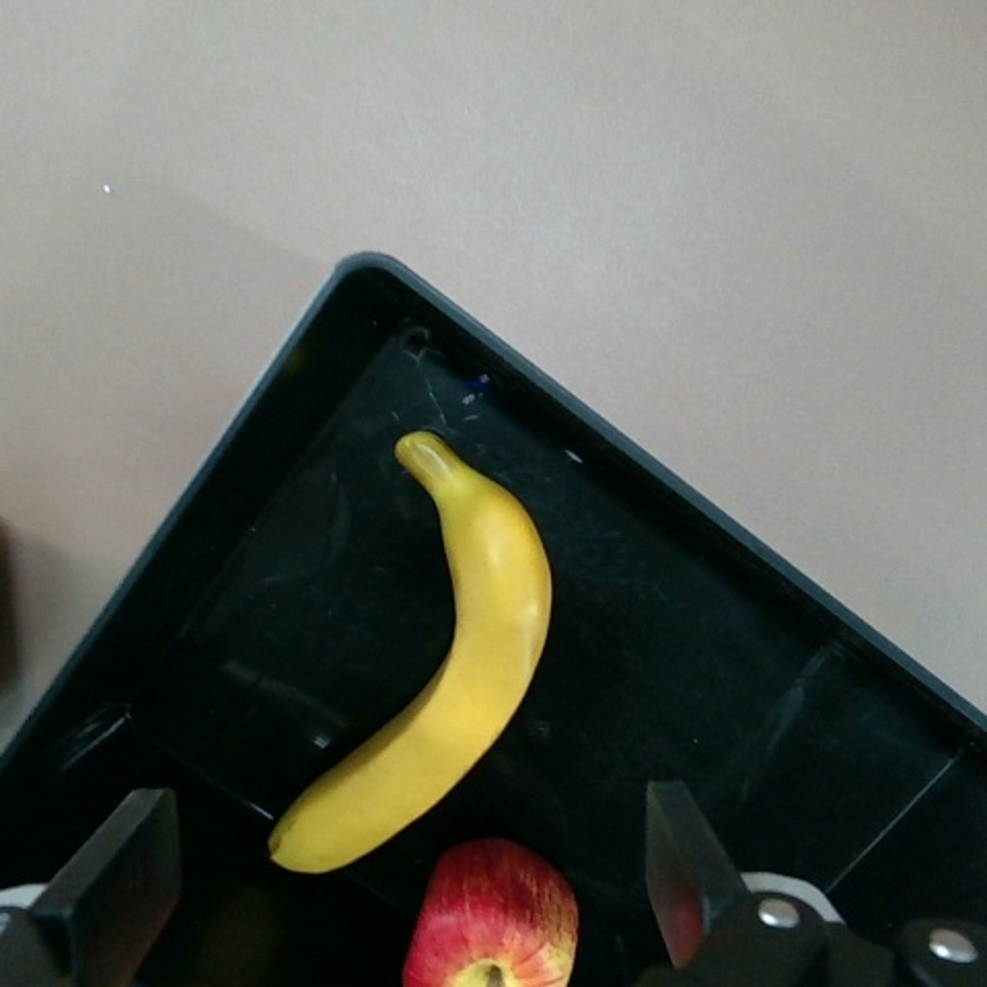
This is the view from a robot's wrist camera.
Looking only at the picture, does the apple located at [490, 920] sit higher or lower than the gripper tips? Lower.
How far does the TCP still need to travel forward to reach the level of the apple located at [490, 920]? 12.2 centimeters.
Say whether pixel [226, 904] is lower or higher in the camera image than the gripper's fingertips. Lower.
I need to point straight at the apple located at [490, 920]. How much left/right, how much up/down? 1.9 centimeters to the right / 10.4 centimeters down.
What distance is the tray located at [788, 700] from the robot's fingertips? 22.8 centimeters.
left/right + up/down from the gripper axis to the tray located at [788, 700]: 14.7 centimeters to the right / 3.7 centimeters down.
